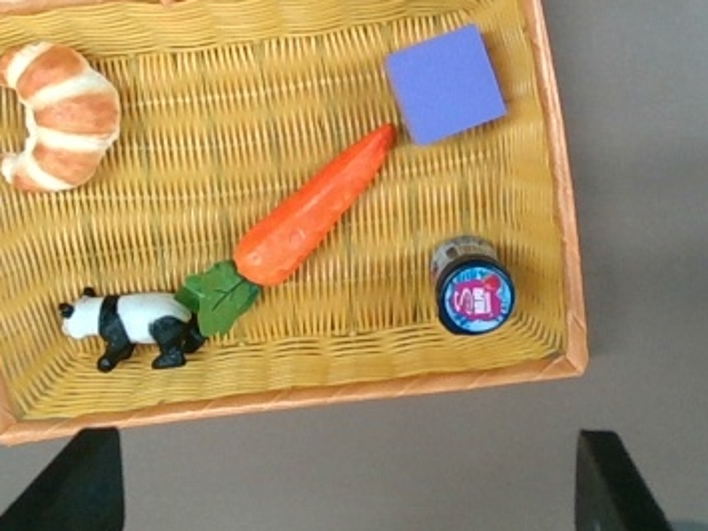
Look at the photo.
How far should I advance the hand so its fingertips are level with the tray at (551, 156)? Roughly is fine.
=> 0.33 meters
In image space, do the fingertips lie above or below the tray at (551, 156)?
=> Below
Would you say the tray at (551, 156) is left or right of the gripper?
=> Right
